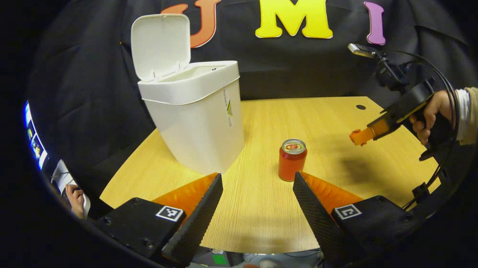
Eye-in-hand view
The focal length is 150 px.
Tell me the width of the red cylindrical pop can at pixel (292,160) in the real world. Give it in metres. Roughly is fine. 0.06 m
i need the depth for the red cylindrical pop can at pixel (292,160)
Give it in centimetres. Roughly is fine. 30 cm
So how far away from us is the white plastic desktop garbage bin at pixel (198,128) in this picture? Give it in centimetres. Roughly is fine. 28 cm
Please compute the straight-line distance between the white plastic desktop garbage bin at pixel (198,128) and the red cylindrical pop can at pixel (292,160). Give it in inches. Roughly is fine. 8 in
